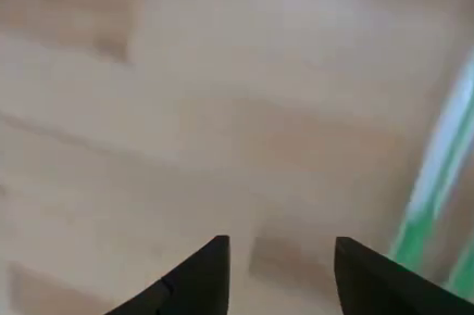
required end effector move to reach the toothbrush at (464, 112): 0.073 m to the right; 0.036 m up; 0.042 m forward.
